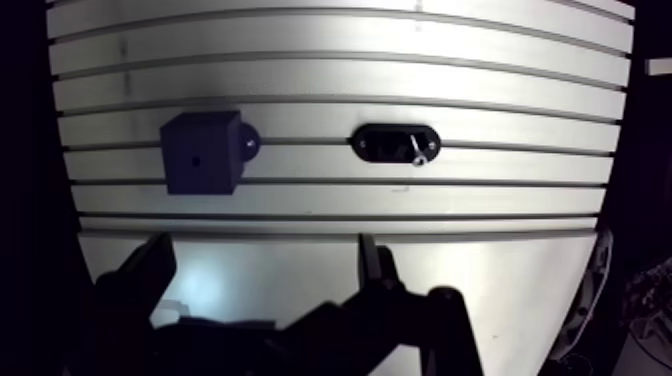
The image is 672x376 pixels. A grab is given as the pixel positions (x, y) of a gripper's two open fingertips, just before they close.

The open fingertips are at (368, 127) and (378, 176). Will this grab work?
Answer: No

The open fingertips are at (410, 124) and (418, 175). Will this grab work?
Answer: Yes

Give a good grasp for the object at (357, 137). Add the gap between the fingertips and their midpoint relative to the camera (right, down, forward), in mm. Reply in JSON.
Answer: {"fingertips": [[423, 121], [425, 174]], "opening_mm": 63, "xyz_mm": [105, -56, 425]}

